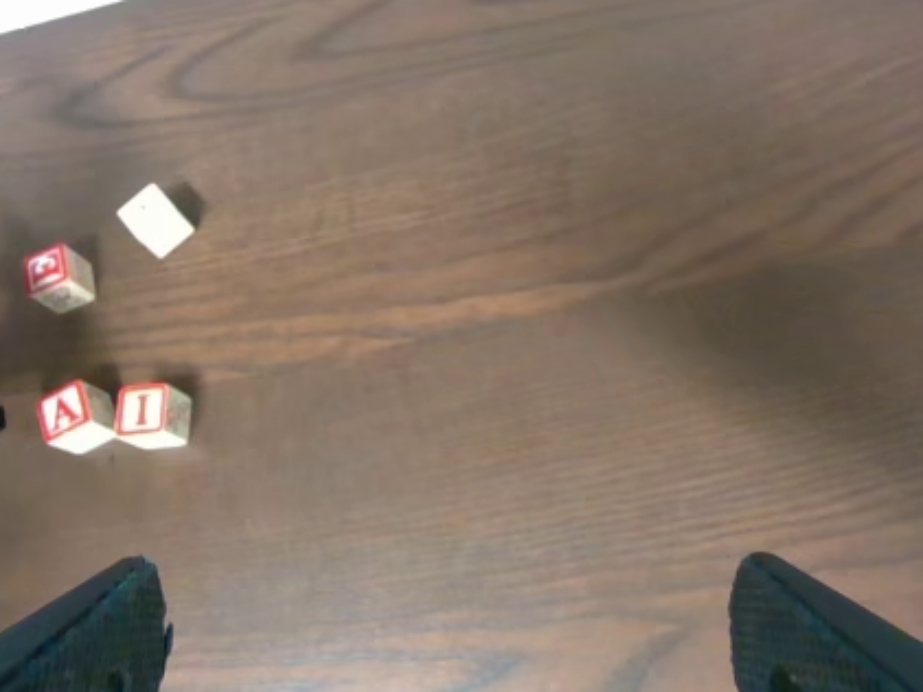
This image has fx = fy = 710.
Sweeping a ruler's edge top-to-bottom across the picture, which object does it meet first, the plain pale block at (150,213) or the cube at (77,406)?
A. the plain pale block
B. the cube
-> A
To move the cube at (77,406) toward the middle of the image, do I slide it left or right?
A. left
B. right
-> B
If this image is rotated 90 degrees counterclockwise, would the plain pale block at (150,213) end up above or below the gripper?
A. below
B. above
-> A
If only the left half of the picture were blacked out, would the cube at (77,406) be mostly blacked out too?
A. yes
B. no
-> A
